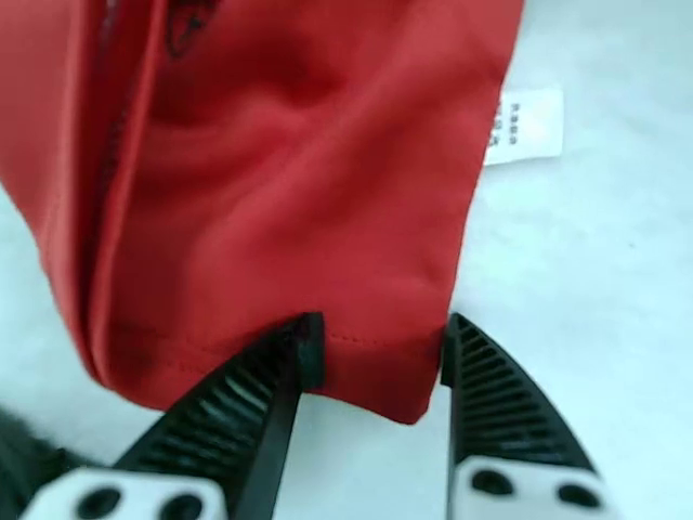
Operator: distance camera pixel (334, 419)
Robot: The depth is 13.5 centimeters.
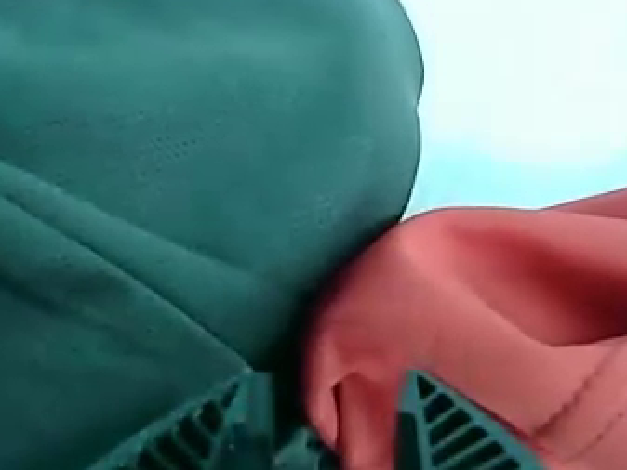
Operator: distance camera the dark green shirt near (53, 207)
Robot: The depth is 13.3 centimeters.
